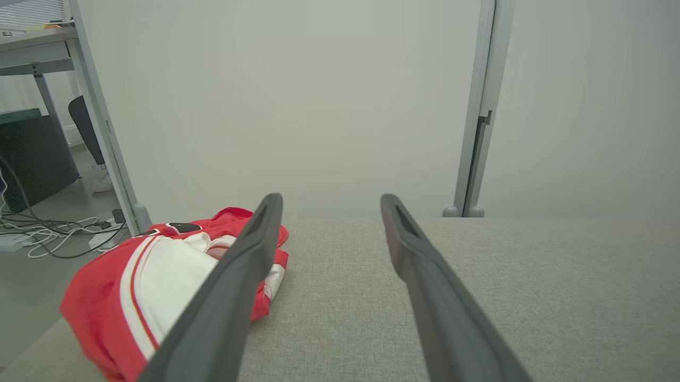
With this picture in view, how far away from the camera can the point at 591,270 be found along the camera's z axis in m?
0.297

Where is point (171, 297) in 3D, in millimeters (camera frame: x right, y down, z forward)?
(-137, 93, 208)

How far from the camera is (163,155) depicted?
74.2 centimetres

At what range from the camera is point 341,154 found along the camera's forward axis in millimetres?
695

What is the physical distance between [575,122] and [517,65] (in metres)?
0.208

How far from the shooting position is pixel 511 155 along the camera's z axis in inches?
26.04

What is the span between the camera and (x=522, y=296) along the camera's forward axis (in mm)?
267

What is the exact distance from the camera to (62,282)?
0.853 metres

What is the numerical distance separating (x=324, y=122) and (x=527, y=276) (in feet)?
1.714

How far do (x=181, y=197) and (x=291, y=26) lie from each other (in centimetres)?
58.2

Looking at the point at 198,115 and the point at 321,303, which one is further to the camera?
the point at 198,115

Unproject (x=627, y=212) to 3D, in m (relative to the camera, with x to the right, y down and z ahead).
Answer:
(0.792, 0.078, 0.683)

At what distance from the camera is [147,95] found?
0.677 m

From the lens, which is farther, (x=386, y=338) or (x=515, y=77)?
(x=515, y=77)

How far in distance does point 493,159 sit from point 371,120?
1.092ft

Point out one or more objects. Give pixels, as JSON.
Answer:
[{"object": "desk", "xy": [37, 48]}, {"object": "dark cabinet", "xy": [32, 159]}, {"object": "floor", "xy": [35, 290]}]

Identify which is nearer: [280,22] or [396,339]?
[396,339]

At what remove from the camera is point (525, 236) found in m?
0.374
